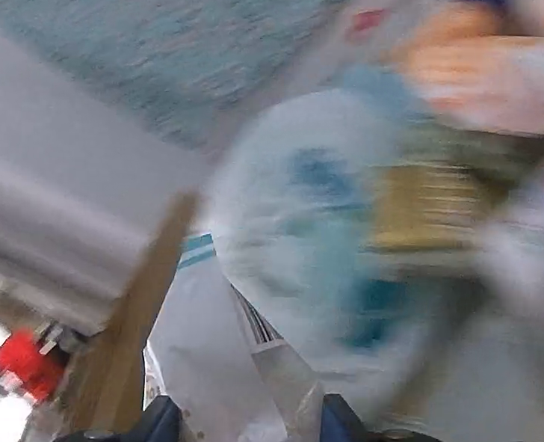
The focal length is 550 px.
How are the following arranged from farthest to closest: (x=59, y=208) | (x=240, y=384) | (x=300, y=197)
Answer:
1. (x=59, y=208)
2. (x=300, y=197)
3. (x=240, y=384)

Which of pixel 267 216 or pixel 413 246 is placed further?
pixel 267 216

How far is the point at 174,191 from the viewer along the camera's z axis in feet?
6.760

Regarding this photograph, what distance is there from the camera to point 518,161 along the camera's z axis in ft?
0.743

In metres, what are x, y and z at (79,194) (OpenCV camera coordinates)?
(-0.642, -0.095, 1.801)

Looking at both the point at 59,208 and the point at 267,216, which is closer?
the point at 267,216

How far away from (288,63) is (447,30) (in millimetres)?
1831

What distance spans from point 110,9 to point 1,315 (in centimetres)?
185.6

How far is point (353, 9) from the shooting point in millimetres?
1843

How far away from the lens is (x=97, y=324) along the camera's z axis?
1.911m

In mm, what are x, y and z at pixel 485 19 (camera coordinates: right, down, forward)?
(96, -92, 228)

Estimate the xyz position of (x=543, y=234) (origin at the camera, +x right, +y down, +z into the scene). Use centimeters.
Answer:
(8.4, 0.3, 15.8)

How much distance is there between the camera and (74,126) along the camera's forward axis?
1995mm

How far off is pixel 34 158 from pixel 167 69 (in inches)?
24.03

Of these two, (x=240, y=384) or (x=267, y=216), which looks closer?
(x=240, y=384)

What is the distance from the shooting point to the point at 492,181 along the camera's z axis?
24.3 cm

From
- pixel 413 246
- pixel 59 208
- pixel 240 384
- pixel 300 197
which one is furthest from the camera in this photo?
pixel 59 208

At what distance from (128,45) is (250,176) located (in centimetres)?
185.1

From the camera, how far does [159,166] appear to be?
2.110m

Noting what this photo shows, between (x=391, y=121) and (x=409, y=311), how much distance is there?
123mm

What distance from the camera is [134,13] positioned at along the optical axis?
1.935 m

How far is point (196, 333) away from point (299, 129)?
0.252m

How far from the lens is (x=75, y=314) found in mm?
1887
